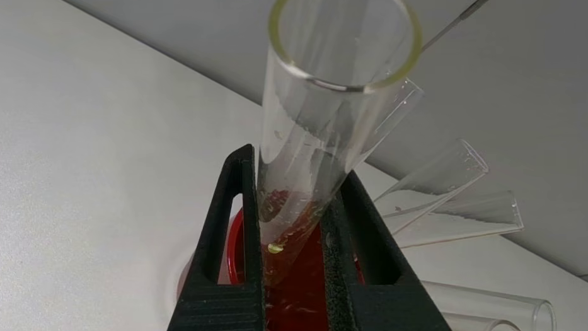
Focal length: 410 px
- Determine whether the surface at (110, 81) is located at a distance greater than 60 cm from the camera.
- no
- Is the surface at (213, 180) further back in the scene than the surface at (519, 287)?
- no
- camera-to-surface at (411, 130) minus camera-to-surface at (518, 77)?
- Relative to the surface at (518, 77), the surface at (411, 130) is further back by 6.2 cm.
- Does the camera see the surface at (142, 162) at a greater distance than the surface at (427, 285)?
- no
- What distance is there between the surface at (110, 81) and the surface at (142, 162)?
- The surface at (110, 81) and the surface at (142, 162) sit about 6.8 cm from each other.
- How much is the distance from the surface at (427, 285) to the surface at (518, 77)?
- From the surface at (427, 285) to the surface at (518, 77) it is 17.9 cm.
